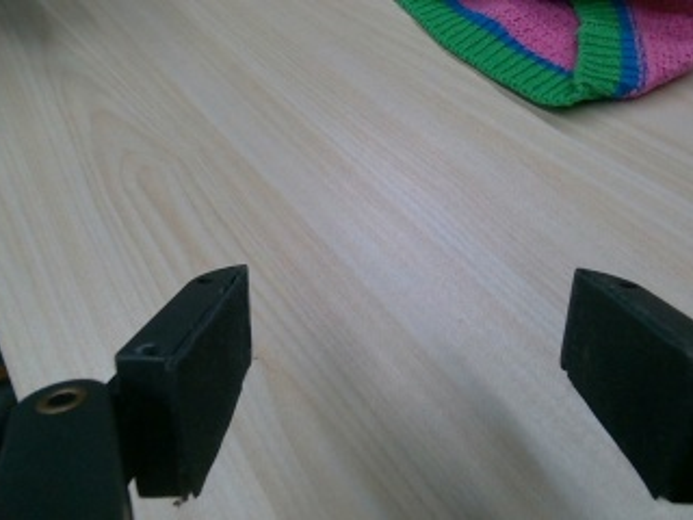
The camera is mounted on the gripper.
What's the camera depth reading for the hat near x=585, y=42? In metres, please. Reply in plain English.
Answer: Depth: 0.186 metres.
i need the depth for the spot at pixel x=458, y=94
In metres, please. Reply in plain English.
Answer: About 0.192 metres from the camera.
As seen in the photo, which lies farther from the camera: the spot at pixel x=425, y=57 or the spot at pixel x=144, y=345? Reply in plain English.
Answer: The spot at pixel x=425, y=57, by depth.
How far back from the lens is the spot at pixel x=280, y=475? In metres, please. Reply in plain English.
Answer: 0.125 metres or so.
Please verify whether the lens is less than 0.2 metres from the spot at pixel x=622, y=222. Return a boolean.
Answer: True
Which is the more faraway one, the spot at pixel x=384, y=499 or the spot at pixel x=479, y=313? Reply in plain English.
Answer: The spot at pixel x=479, y=313 is the more distant one.
For the log: distance between the spot at pixel x=384, y=499 and the hat near x=585, y=42? In metres, please. Reply in plain English.
Answer: About 0.185 metres apart.
